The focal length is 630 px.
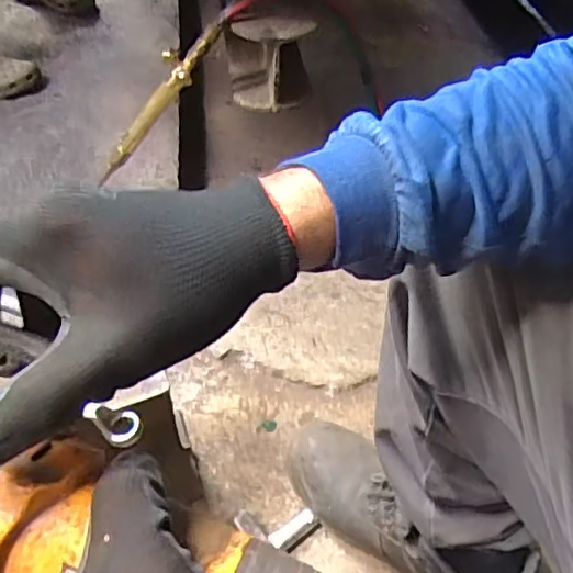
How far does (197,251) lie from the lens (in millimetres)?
274

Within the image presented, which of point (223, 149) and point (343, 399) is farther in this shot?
point (223, 149)

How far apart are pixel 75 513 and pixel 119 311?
0.271ft

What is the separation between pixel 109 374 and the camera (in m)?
0.25

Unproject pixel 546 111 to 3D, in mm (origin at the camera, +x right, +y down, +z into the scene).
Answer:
(132, -89, 314)

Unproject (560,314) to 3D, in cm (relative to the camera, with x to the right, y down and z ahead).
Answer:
(17.2, 1.7, 39.7)

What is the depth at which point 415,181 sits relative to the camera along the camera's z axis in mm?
291

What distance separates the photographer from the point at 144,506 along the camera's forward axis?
0.796 ft

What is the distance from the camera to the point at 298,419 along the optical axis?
0.88 metres

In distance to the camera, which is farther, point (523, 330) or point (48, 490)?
point (523, 330)

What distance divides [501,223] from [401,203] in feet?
0.21

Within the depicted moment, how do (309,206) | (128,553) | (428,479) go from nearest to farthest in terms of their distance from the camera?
(128,553) → (309,206) → (428,479)

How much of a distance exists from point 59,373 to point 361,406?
70.1 centimetres

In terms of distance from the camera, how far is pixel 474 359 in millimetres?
454

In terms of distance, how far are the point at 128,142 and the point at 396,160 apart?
2.538ft

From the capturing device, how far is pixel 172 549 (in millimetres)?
230

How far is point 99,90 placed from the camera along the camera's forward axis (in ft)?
4.41

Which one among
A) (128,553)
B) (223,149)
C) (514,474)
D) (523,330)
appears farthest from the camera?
(223,149)

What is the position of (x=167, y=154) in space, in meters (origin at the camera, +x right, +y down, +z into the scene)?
(-0.232, -0.259, 1.224)

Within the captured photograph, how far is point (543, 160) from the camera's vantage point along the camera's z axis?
1.028ft

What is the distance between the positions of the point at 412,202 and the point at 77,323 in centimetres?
15.8

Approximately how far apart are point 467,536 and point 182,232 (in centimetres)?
43.3
